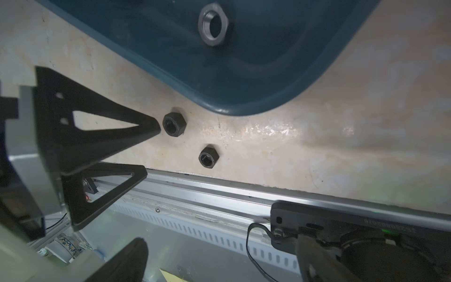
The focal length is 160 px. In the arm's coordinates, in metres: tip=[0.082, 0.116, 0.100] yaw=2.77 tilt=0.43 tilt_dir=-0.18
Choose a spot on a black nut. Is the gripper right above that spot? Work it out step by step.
Black nut: pixel (174, 123)
Where the gripper would land: (260, 155)
Gap right in the image ~ -0.096 m
Gap up in the image ~ 0.024 m
Image right, in the arm's axes = (cos(yaw), sin(yaw)) = (cos(2.77), sin(2.77)) = (-0.932, 0.363)
Image up, in the arm's axes = (-sin(yaw), cos(yaw)) = (-0.363, -0.932)
Move = gap right * image right + gap up * image up = -0.096 * (-0.932, 0.363) + 0.024 * (-0.363, -0.932) = (0.081, -0.057) m
New position = tip + move = (0.082, 0.116) + (0.081, -0.057) = (0.163, 0.059) m
Length of the move = sqrt(0.081**2 + (-0.057)**2) = 0.099 m
Lined up (within 0.02 m)? 0.099 >= 0.02, so no
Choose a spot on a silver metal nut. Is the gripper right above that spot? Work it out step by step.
Silver metal nut: pixel (212, 10)
Where the gripper would land: (260, 155)
Gap right in the image ~ -0.047 m
Gap up in the image ~ 0.115 m
Image right, in the arm's axes = (cos(yaw), sin(yaw)) = (cos(2.77), sin(2.77)) = (-0.932, 0.363)
Image up, in the arm's axes = (-sin(yaw), cos(yaw)) = (-0.363, -0.932)
Move = gap right * image right + gap up * image up = -0.047 * (-0.932, 0.363) + 0.115 * (-0.363, -0.932) = (0.002, -0.124) m
New position = tip + move = (0.082, 0.116) + (0.002, -0.124) = (0.084, -0.008) m
Length of the move = sqrt(0.002**2 + (-0.124)**2) = 0.124 m
Lined up (within 0.02 m)? 0.124 >= 0.02, so no
